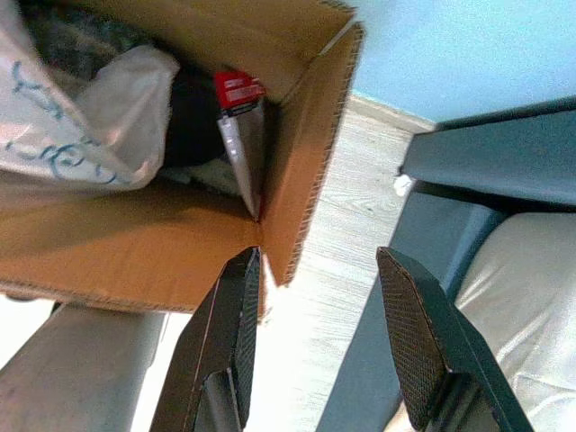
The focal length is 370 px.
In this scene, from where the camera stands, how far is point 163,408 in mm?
62

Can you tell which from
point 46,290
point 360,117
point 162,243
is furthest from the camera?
point 360,117

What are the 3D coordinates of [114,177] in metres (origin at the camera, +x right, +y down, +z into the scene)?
(-0.153, -0.029, 0.321)

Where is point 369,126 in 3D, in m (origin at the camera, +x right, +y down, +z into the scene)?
(0.153, -0.160, 0.694)

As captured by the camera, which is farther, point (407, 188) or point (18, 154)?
point (407, 188)

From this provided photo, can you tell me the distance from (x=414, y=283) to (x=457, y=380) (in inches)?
0.92

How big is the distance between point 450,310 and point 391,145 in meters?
0.664

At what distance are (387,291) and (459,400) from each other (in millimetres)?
37

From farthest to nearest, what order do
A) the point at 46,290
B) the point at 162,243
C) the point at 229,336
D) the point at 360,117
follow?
the point at 360,117
the point at 162,243
the point at 46,290
the point at 229,336

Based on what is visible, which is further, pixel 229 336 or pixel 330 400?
pixel 330 400

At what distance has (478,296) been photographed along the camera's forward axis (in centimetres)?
46.5

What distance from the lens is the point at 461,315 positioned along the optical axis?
3.08 inches

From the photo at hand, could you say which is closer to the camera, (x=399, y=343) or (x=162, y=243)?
(x=399, y=343)

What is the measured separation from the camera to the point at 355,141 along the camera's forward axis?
0.693 m

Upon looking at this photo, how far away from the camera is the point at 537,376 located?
35.2 cm

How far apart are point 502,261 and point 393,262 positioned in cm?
43.1

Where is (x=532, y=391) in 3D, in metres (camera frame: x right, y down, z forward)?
(0.235, 0.175, 0.351)

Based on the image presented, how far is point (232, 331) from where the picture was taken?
7.4 cm

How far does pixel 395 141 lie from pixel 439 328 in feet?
2.214

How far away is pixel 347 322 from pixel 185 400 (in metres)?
0.710

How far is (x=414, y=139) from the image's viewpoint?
0.702 m

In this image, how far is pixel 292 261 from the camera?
0.245 meters

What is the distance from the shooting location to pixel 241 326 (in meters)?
0.077
